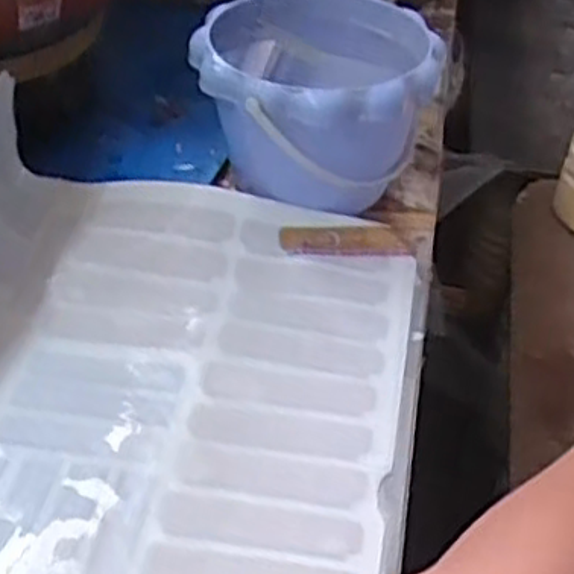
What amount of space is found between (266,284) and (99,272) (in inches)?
4.00

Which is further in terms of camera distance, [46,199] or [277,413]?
[46,199]

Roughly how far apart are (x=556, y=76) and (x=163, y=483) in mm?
1218

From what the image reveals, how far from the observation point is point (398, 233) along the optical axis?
61.8 centimetres

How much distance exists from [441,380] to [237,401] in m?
0.64

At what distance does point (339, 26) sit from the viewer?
0.66 metres

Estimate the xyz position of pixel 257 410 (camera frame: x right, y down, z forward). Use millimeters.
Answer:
(-16, 65, 500)

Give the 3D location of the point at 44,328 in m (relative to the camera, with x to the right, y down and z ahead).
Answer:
(-0.139, 0.024, 0.543)

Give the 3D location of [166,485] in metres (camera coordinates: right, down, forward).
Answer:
(-0.058, 0.095, 0.459)

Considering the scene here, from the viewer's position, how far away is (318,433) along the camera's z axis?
0.49 metres

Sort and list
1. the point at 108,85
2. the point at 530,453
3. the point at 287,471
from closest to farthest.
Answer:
the point at 287,471
the point at 108,85
the point at 530,453

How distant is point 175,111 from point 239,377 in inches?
11.27

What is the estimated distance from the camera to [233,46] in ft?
2.07

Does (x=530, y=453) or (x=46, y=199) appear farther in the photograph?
(x=530, y=453)

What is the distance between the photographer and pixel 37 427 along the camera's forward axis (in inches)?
19.20

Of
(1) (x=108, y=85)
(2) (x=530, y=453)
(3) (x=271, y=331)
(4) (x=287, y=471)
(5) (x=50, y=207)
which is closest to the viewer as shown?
(4) (x=287, y=471)

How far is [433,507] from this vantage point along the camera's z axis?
3.788ft

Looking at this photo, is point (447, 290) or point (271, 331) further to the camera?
point (447, 290)

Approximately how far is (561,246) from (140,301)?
0.66 metres

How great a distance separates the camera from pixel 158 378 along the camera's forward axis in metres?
0.52

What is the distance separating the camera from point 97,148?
26.89 inches

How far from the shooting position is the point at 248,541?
17.15 inches

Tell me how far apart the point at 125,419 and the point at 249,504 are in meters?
0.09
